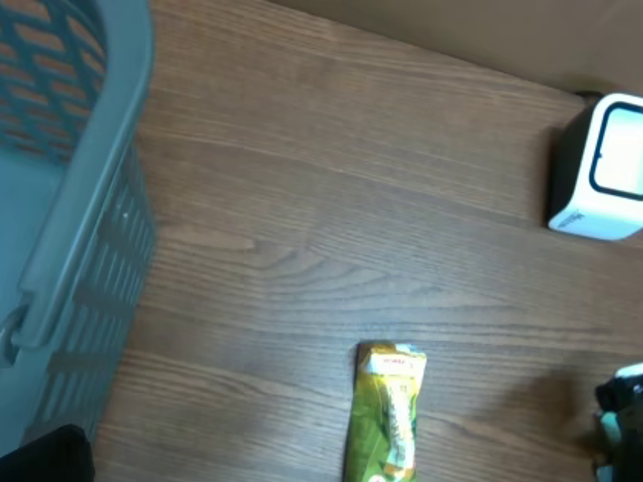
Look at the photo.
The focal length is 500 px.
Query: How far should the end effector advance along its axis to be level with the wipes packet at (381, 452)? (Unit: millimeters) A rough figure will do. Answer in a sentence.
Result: Projected onto the approach axis, the distance from the fingertips to the wipes packet at (381, 452) comes to 241 millimetres.
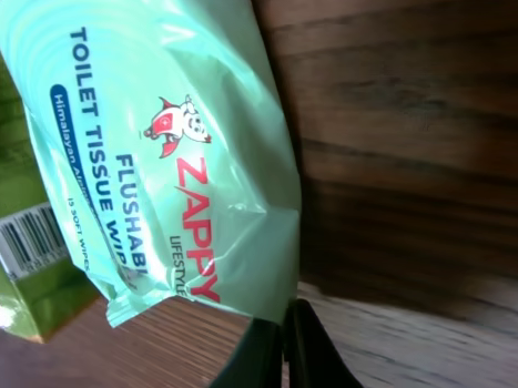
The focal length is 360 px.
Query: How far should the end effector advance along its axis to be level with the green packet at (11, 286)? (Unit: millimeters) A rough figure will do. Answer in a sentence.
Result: Projected onto the approach axis, the distance from the fingertips to the green packet at (11, 286) comes to 13 millimetres.
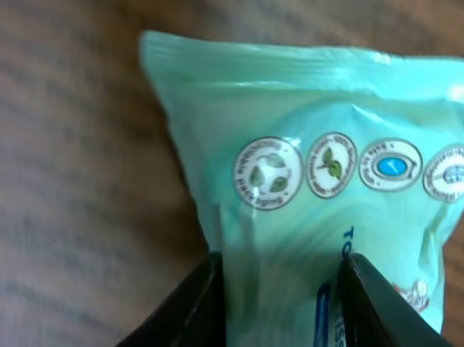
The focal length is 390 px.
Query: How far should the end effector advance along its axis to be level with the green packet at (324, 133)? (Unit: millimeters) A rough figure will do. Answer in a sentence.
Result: Projected onto the approach axis, the distance from the fingertips to the green packet at (324, 133) comes to 8 millimetres.
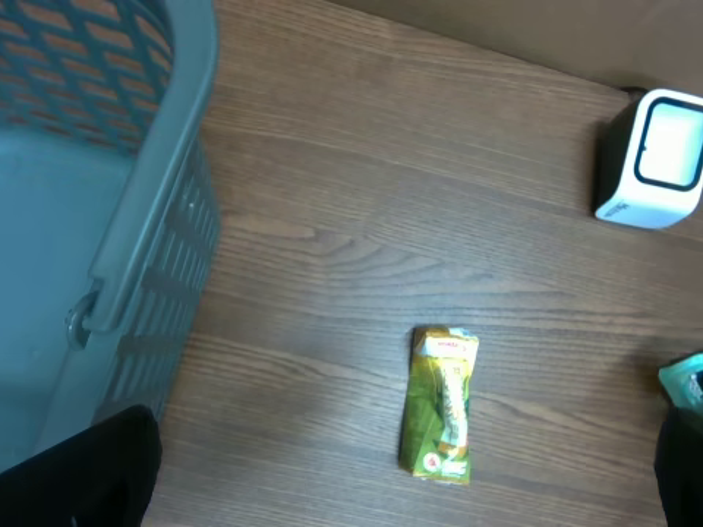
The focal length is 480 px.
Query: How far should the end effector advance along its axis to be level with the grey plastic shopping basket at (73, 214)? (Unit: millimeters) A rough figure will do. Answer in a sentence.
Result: Projected onto the approach axis, the distance from the fingertips to the grey plastic shopping basket at (73, 214) comes to 329 millimetres.
